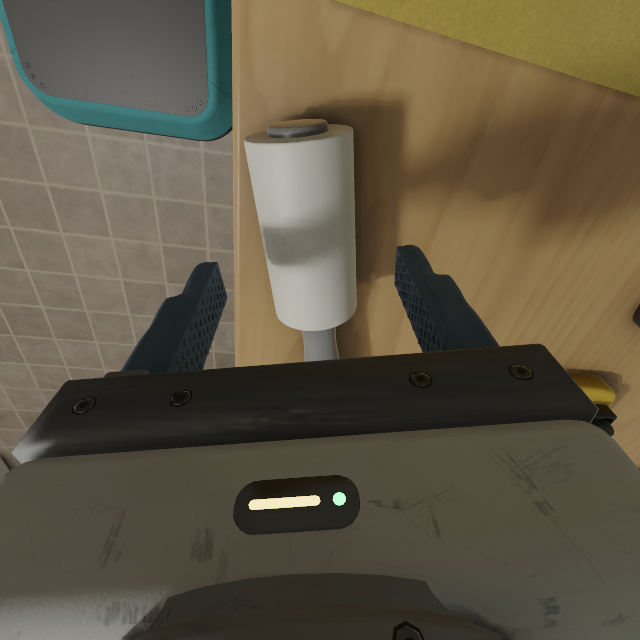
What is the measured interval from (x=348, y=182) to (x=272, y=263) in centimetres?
5.7

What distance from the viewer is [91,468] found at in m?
0.060

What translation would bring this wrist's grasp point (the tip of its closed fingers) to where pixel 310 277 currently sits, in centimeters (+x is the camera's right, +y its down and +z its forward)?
(0.0, 0.0, 1.8)

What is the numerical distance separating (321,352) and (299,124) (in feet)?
0.445

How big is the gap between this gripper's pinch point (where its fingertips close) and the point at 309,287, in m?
0.022

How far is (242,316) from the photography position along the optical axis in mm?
256

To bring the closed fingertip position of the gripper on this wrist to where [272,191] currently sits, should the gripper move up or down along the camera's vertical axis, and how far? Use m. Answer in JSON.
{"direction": "up", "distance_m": 0.037}

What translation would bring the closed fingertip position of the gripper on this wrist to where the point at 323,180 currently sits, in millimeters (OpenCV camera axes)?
(7, -40, -8)

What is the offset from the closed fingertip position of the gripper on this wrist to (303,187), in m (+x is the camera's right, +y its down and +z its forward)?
(-0.002, -0.037, -0.009)

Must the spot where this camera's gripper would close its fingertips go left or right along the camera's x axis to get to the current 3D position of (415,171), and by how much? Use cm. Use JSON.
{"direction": "right", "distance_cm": 6.1}

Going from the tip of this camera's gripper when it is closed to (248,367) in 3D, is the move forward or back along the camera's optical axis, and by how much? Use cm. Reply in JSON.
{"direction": "back", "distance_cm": 8.3}

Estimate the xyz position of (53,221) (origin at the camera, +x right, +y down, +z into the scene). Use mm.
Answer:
(-842, -311, 1088)

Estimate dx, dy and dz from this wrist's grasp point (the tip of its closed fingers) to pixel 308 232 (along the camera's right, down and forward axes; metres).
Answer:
(0.000, -0.020, 0.004)

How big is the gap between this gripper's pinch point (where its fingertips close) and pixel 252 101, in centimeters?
9.6

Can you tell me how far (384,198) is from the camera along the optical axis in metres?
0.209

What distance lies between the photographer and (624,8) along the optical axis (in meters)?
0.160

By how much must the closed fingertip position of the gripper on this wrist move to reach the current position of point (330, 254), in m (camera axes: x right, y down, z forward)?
(0.011, -0.011, 0.013)

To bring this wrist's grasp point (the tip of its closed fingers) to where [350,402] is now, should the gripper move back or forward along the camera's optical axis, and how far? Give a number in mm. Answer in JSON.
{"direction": "back", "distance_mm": 94}

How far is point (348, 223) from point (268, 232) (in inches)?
1.61

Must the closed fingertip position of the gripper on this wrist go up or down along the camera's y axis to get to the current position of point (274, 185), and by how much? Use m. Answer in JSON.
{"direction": "up", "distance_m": 0.038}
